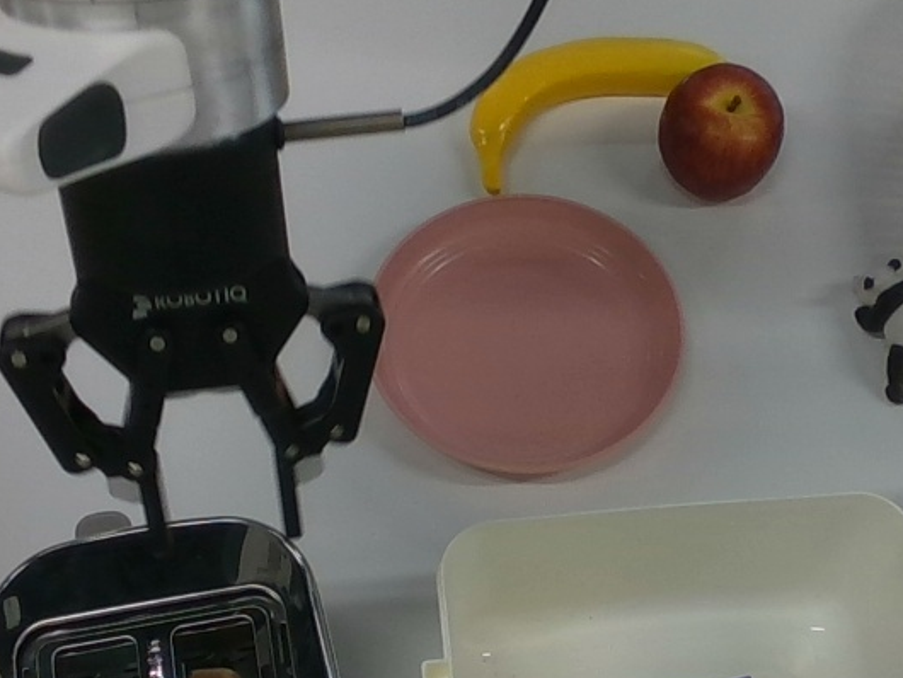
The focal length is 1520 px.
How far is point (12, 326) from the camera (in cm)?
55.0
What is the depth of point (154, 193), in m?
0.49
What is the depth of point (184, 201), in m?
0.49
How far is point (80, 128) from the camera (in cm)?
44.5
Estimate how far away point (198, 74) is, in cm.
46.7
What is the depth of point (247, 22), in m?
0.47
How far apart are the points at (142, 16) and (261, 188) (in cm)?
7.6
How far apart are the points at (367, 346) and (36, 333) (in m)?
0.12
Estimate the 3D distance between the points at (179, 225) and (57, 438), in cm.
11.0
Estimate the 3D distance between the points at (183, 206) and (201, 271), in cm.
2.4
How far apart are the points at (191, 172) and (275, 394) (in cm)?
10.0
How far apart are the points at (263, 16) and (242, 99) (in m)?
0.03
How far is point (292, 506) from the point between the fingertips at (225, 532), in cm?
3.4
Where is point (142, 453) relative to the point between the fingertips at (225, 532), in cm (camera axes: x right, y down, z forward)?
-2.3, -3.1, -4.2
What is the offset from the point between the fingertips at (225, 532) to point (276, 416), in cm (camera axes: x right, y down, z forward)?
2.7, -4.5, -4.2
